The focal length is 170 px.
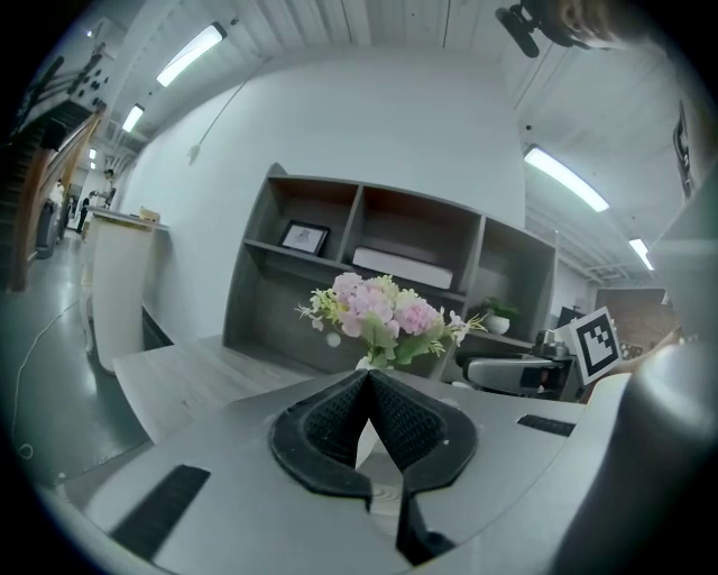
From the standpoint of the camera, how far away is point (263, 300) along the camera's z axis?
551mm

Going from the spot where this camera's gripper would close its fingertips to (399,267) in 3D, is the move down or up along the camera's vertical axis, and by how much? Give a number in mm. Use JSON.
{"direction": "up", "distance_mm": 94}

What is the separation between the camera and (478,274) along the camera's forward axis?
45.6 cm

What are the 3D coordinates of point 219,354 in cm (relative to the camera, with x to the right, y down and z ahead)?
(-41.5, 19.5, 38.8)

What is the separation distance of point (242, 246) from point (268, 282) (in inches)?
6.25

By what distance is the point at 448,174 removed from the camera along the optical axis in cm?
48.6

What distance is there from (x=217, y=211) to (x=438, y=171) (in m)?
0.98

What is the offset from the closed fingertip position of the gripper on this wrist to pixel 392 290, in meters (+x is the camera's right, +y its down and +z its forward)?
(0.029, -0.050, 0.096)

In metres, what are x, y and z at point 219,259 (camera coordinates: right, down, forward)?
(-0.636, -0.123, 0.621)

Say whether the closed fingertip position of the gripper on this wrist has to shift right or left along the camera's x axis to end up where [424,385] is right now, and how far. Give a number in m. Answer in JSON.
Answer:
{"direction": "right", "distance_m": 0.028}

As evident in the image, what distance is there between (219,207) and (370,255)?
0.83m

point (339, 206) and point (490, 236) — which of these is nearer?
point (490, 236)

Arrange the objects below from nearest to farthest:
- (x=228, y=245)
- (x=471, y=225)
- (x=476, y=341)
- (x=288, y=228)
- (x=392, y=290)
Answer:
(x=392, y=290), (x=471, y=225), (x=476, y=341), (x=288, y=228), (x=228, y=245)

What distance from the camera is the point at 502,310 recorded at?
1.204 ft

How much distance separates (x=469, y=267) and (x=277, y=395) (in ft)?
1.40

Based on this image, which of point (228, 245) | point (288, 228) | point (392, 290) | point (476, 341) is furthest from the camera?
point (228, 245)

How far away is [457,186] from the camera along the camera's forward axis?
1.580 ft

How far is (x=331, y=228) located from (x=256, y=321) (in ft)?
1.40

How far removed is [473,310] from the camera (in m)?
0.46

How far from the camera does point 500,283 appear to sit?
443 mm

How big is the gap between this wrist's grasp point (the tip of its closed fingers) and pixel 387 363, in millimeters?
94

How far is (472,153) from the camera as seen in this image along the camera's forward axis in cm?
47.1

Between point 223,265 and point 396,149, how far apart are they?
84.0cm

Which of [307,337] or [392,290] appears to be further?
[307,337]

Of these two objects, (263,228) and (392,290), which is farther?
(263,228)

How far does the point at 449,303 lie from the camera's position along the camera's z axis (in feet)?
1.36

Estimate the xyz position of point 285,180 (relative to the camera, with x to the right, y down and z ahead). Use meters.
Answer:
(-0.229, -0.321, 0.433)
